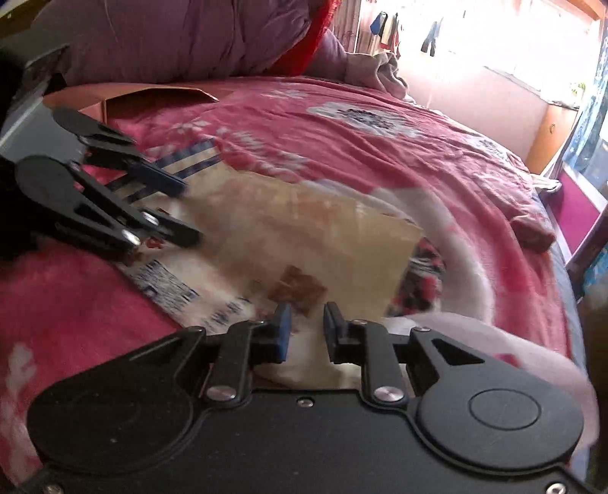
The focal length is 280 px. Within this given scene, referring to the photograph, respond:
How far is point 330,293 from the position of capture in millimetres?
174

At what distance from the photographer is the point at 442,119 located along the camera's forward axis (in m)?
0.761

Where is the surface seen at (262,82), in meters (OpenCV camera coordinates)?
(-0.114, -0.427, 0.651)

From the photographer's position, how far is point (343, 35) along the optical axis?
1.769 meters

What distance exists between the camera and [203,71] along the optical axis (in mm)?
612

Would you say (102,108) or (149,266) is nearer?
(149,266)

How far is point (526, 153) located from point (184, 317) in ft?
11.693

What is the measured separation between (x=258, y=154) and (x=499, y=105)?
3279 millimetres

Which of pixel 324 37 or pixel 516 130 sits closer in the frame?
pixel 324 37

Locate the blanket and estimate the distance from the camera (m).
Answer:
(342, 125), 0.412 m

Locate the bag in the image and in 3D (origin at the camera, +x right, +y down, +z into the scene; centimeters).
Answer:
(304,228), at (-0.1, -1.2, 19.8)

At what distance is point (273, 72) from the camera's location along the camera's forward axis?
2.356 ft

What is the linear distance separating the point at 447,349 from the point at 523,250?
0.279 m

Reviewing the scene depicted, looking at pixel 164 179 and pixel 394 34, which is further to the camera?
pixel 394 34

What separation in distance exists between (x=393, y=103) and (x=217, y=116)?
609 mm

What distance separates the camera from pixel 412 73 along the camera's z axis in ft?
8.462

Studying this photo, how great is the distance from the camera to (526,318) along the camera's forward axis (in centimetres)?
16.7

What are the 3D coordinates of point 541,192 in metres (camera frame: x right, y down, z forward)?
(1.558, -0.349, 1.364)

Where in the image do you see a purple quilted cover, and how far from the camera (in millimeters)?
(171,38), 471 millimeters

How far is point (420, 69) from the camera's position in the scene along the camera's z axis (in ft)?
8.242
